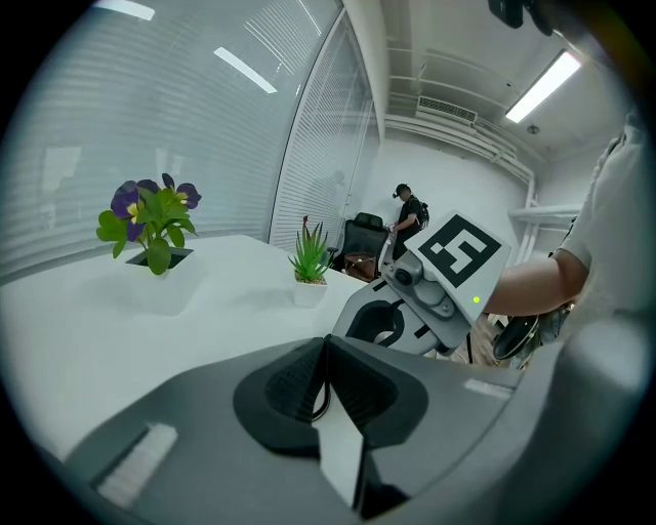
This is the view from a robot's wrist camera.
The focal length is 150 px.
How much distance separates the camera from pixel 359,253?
About 1.422 meters

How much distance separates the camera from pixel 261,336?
About 0.162 meters

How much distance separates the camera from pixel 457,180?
About 2.091 meters

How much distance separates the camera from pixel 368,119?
About 1.334 meters

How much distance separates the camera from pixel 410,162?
About 2.271 meters

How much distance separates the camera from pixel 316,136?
About 0.708 meters

